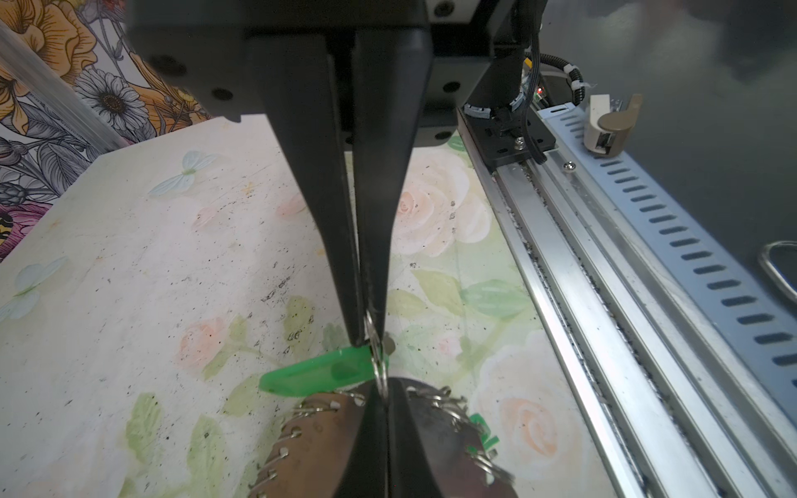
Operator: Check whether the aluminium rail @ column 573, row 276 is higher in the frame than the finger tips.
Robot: yes
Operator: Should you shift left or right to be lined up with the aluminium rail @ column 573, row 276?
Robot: right
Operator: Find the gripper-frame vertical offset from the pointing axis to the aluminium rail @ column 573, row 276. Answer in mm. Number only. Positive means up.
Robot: -29
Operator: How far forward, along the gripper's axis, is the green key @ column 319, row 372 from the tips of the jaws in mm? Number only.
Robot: 7
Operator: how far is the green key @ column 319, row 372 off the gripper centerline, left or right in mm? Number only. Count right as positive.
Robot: -23
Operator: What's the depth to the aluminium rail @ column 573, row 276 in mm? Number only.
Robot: 209
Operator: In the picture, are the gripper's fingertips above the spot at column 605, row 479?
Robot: yes
